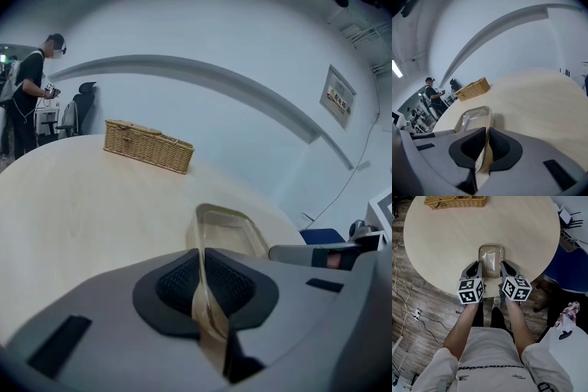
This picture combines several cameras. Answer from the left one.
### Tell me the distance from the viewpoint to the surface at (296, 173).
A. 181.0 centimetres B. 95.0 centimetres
B. 95.0 centimetres

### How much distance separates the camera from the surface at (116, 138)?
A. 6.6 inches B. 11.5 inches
B. 11.5 inches

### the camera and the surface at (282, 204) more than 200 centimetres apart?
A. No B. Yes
A. No

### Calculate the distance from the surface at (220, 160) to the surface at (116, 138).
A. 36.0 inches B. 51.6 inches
A. 36.0 inches

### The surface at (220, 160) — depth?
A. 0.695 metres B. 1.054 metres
B. 1.054 metres

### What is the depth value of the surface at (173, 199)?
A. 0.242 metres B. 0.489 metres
A. 0.242 metres

